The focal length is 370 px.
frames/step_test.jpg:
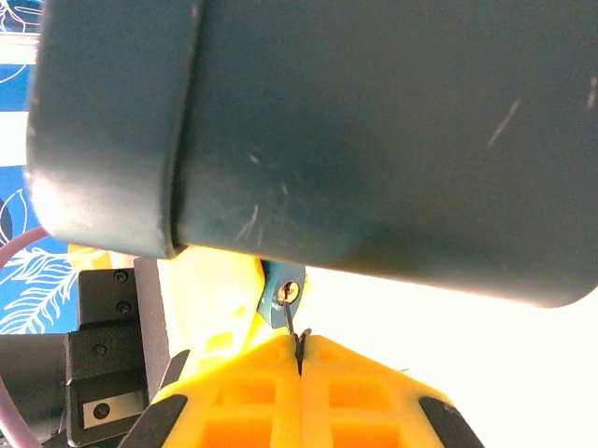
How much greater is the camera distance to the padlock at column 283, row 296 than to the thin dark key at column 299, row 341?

3 centimetres

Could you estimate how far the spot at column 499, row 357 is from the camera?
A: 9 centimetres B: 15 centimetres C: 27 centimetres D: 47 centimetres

B

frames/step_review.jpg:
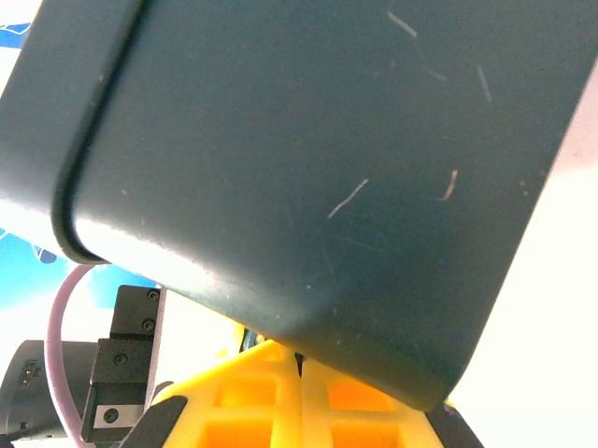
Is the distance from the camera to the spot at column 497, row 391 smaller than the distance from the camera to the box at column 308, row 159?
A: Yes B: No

B

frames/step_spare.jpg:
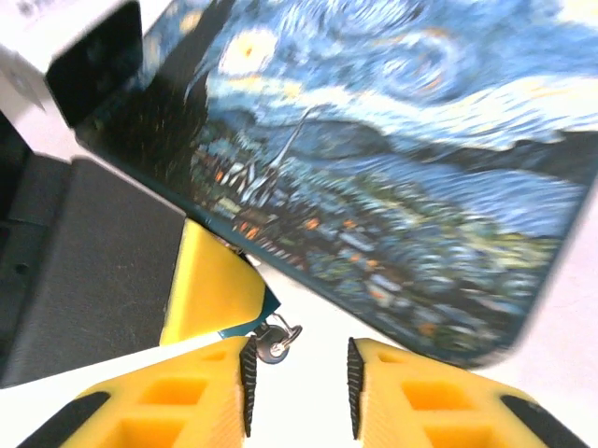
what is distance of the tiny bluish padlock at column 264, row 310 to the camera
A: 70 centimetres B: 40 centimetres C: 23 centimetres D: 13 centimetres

D

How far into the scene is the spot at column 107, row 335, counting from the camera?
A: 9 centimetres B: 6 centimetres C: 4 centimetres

A

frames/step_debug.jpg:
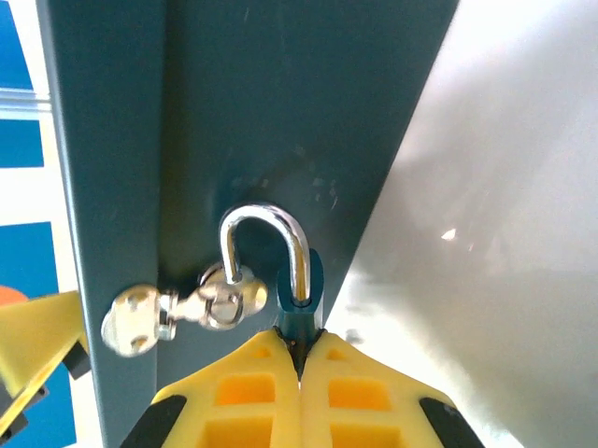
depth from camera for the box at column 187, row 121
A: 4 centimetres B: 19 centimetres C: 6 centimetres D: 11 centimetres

C

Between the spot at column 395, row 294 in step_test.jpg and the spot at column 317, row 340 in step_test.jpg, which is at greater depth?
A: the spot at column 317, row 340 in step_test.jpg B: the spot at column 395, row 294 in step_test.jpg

B

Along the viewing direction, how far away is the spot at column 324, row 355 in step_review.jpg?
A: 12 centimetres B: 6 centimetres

B

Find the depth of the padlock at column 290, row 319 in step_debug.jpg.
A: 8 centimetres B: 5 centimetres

A

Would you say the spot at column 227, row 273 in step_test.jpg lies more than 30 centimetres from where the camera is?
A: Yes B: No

B

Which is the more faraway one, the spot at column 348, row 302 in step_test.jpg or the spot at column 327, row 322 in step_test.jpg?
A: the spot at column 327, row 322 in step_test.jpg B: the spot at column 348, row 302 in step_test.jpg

A

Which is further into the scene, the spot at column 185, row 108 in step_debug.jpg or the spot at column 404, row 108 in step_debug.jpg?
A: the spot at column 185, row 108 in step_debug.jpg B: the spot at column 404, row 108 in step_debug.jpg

B

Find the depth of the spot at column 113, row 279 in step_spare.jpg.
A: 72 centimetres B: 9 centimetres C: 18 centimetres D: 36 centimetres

B

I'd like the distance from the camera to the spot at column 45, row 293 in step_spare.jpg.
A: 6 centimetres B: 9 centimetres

B

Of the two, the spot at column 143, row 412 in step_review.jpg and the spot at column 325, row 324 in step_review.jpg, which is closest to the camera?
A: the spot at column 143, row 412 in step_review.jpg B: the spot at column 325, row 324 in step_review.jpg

B

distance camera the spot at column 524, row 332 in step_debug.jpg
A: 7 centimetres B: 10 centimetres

A

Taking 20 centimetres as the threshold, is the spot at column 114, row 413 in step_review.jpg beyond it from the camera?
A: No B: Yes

A

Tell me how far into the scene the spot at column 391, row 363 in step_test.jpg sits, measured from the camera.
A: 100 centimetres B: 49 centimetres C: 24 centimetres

C

